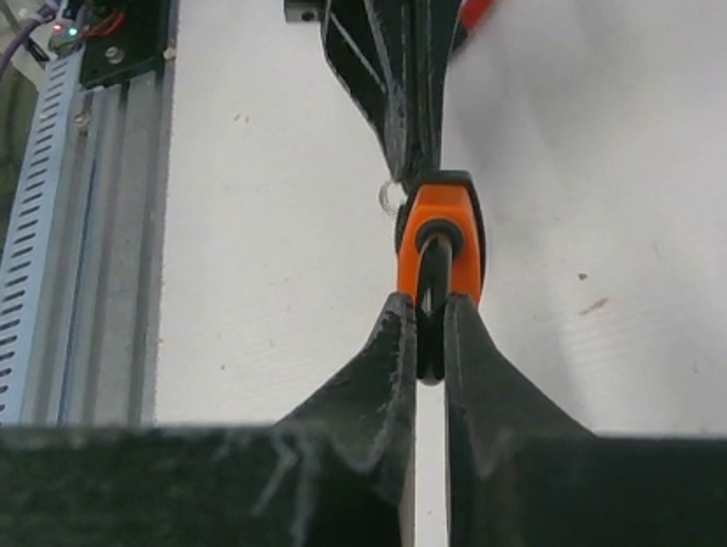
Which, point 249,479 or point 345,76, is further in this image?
point 345,76

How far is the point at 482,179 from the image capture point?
36.1cm

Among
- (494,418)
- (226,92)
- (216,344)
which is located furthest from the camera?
(226,92)

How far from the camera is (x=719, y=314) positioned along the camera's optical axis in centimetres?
28.2

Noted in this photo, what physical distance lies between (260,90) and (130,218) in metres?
0.118

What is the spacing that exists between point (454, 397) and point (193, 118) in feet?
1.375

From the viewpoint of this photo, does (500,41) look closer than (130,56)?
Yes

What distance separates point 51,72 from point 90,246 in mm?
196

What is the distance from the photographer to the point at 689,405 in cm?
27.2

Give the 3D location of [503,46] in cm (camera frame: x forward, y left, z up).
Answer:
(39.6, -8.4, 13.6)

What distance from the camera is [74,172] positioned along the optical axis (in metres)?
0.495

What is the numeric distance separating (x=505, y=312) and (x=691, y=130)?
13.3 cm

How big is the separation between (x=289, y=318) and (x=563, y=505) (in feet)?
1.116

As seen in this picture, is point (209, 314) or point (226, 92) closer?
point (209, 314)

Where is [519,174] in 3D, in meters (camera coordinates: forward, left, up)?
(0.352, -0.083, 0.052)

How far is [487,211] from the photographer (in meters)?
0.350

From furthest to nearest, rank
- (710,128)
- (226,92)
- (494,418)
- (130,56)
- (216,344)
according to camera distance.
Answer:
(130,56) > (226,92) > (216,344) > (710,128) > (494,418)

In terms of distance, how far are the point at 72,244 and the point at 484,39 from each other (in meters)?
0.293

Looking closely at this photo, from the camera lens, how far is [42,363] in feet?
1.390

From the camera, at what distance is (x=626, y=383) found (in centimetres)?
28.6

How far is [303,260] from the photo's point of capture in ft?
1.253

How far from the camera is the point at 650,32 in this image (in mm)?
360

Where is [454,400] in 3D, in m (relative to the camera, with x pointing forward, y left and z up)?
(0.089, -0.012, -0.016)
